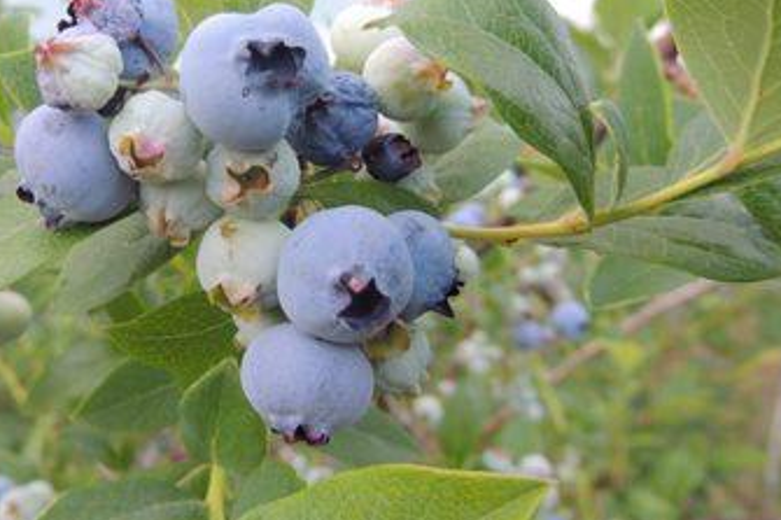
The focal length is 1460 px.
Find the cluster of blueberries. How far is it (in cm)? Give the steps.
Position in the image: (257, 178)
Opposite edges: (71, 5), (425, 341)
Span in the image = √((425 − 71)² + (341 − 5)²) = 488 px
Physical span ≈ 5.2 cm
Depth = focal length × physical span ÷ span in the image = 1460 × 5.2 ÷ 488 = 15.6 cm
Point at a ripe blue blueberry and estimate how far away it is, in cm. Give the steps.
Position in the image: (252, 75)
Opposite edges: (194, 122), (313, 26)
Span in the image = √((313 − 194)² + (122 − 26)²) = 153 px
Physical span ≈ 1.6 cm
Depth = focal length × physical span ÷ span in the image = 1460 × 1.6 ÷ 153 = 15.3 cm
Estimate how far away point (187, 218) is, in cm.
16.0
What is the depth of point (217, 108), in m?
0.148
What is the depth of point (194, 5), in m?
0.177
